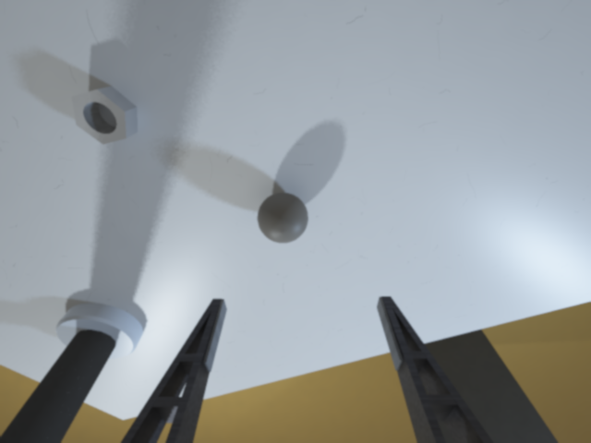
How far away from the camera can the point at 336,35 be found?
166mm

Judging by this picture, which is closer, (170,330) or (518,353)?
(170,330)

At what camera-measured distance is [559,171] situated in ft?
0.73

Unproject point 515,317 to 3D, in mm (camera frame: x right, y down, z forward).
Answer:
(289, 127, 339)

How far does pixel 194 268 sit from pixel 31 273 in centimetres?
17.4

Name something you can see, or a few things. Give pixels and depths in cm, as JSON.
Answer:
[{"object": "nut", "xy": [95, 120], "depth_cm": 18.4}, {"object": "ball", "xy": [283, 218], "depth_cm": 19.6}]

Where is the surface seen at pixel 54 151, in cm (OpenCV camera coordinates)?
(-19.1, -5.5, 20.4)

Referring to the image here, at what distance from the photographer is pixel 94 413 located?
192.7 centimetres

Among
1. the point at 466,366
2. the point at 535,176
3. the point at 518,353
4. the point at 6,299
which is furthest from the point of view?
the point at 518,353

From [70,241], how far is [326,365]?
36.4 cm

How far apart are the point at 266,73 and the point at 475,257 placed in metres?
0.27

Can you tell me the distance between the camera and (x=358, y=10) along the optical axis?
15.9 cm

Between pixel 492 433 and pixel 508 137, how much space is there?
1160 millimetres

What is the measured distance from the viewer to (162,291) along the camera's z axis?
29.6 cm

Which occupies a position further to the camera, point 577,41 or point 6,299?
point 6,299

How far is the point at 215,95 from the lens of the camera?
18.4cm

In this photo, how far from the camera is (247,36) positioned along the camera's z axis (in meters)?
0.17

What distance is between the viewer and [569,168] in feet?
0.72
